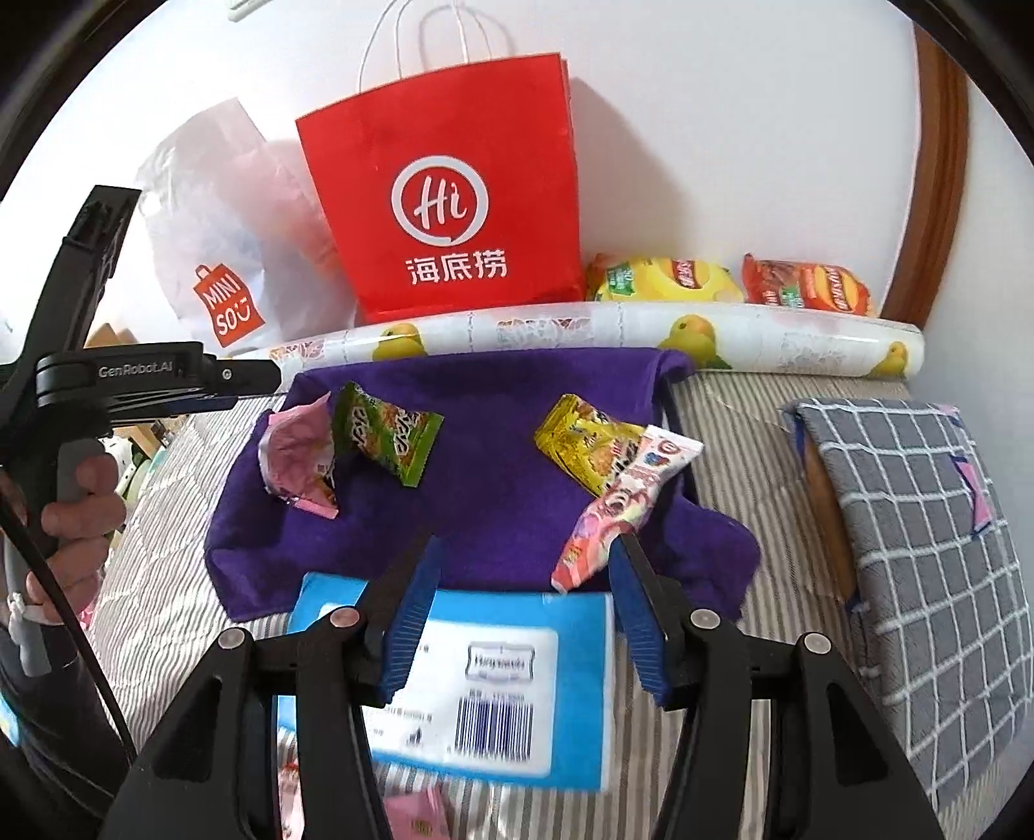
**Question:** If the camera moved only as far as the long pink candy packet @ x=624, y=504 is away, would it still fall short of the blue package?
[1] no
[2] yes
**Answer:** [1] no

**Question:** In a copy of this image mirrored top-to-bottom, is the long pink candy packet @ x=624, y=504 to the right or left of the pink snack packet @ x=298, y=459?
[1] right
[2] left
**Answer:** [1] right

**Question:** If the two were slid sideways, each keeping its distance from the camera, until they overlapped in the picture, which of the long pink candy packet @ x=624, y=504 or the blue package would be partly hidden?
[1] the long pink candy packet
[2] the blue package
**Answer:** [1] the long pink candy packet

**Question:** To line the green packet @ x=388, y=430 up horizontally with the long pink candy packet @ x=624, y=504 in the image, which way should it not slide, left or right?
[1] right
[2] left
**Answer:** [2] left

